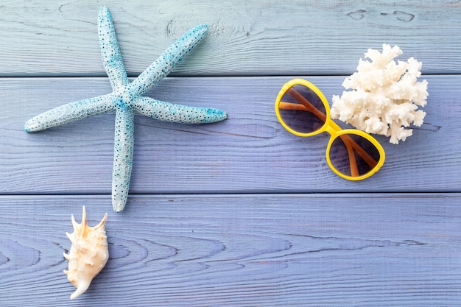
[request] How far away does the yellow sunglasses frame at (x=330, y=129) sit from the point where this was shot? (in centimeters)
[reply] It's about 74.8 centimeters away.
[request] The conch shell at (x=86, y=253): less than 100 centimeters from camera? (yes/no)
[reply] yes
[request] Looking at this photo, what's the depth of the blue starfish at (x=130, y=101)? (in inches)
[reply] About 29.4 inches from the camera.
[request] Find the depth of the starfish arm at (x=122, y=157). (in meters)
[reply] Depth: 0.752 meters.
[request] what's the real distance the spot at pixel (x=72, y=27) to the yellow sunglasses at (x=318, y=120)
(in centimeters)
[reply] Straight line: 30.3 centimeters.
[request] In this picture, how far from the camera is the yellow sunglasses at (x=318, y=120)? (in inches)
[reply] About 29.6 inches from the camera.
